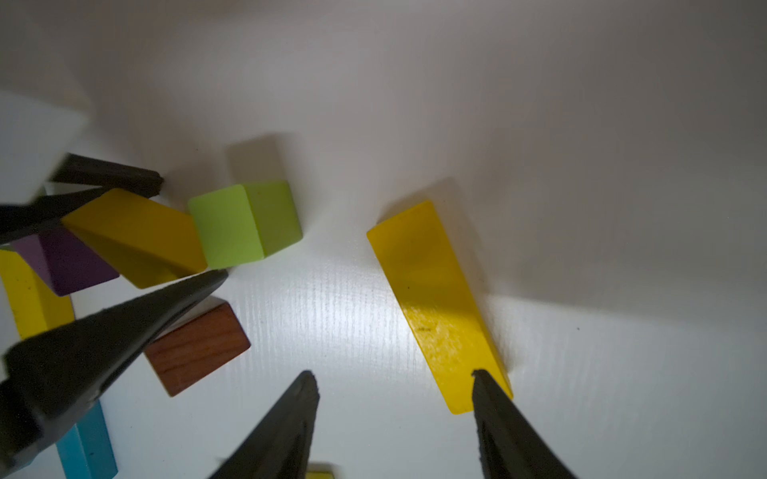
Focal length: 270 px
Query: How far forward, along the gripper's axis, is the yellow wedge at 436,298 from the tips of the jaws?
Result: Approx. 2.8 cm.
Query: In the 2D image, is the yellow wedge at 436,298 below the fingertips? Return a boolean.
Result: False.
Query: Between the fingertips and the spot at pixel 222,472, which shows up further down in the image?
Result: The spot at pixel 222,472.
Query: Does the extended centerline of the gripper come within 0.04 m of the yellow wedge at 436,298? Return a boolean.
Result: true
